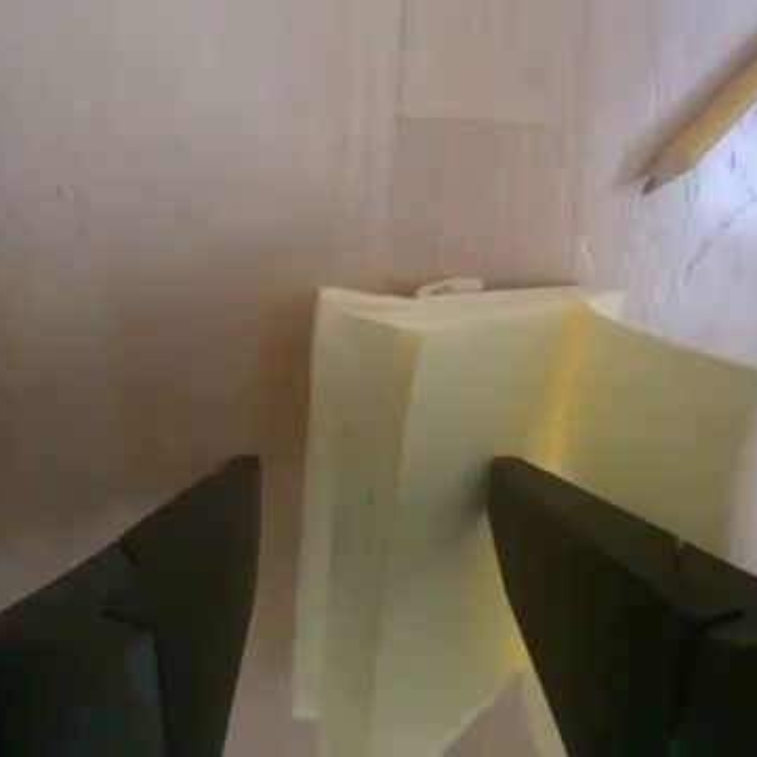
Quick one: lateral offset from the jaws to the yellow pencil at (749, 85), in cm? Right 8.2 centimeters
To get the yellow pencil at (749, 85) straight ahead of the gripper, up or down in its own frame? Up
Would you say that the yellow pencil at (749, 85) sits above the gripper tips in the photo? Yes
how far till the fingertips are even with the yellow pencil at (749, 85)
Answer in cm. 6.5 centimeters
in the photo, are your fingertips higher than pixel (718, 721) Yes
